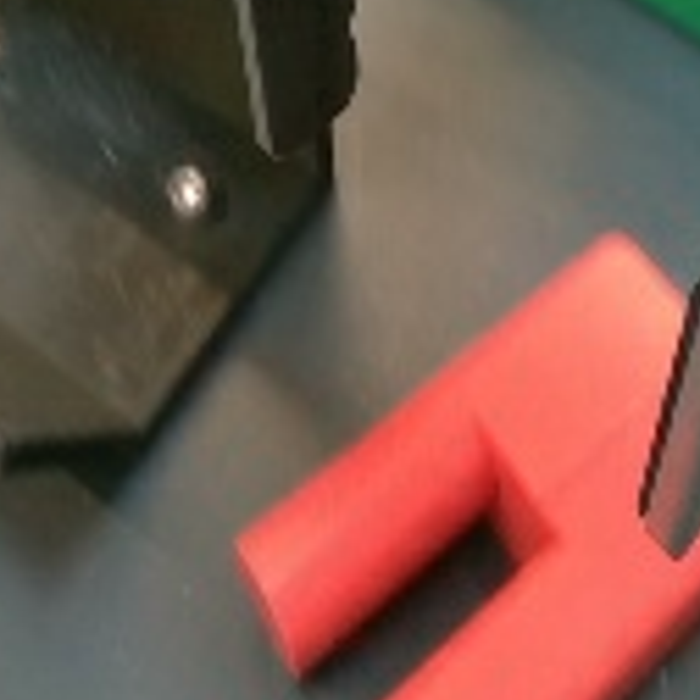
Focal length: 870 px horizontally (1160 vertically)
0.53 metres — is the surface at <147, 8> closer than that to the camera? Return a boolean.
True

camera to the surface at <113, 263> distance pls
0.220 metres.

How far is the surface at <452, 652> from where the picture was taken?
0.153 metres.

